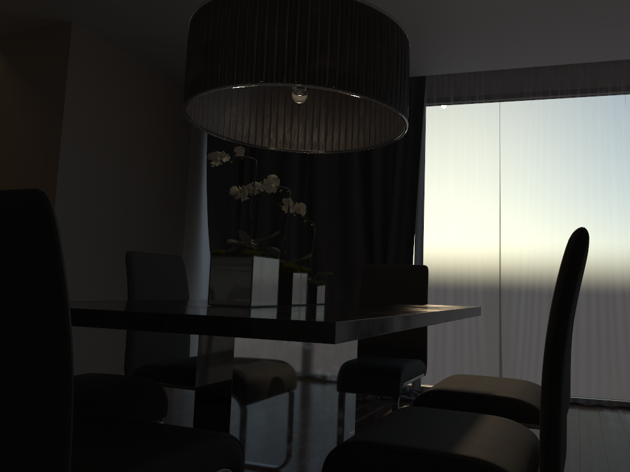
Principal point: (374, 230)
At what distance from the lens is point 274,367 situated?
5.44 ft

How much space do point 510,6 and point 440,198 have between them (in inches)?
69.5

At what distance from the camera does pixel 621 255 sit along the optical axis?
4.10m

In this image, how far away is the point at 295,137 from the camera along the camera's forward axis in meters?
2.17

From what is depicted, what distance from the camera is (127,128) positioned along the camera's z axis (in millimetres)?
4004

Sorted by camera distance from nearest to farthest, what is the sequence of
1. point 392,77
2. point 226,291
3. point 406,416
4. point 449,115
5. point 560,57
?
1. point 406,416
2. point 226,291
3. point 392,77
4. point 560,57
5. point 449,115

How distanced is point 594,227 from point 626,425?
1.49 meters

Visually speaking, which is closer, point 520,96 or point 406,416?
point 406,416

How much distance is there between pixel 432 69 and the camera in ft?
13.5

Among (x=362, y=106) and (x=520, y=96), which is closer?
(x=362, y=106)

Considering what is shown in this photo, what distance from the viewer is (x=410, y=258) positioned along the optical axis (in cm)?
441

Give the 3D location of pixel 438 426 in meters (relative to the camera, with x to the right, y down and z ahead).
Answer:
(0.16, 0.48, 1.33)

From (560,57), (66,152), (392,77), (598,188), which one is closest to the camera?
(392,77)

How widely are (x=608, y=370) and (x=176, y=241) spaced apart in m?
3.59

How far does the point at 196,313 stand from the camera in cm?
116

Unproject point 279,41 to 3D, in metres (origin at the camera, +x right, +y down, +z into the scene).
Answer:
(-0.28, -0.56, 1.60)

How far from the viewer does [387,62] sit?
175 cm

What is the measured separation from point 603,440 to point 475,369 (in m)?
1.31

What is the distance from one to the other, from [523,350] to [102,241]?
3.23 metres

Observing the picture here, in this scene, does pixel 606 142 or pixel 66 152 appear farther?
pixel 606 142

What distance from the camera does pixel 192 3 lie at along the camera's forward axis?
10.7ft

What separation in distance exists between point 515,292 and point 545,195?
82 cm

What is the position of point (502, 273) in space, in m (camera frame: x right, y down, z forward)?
(1.03, 0.34, 4.35)
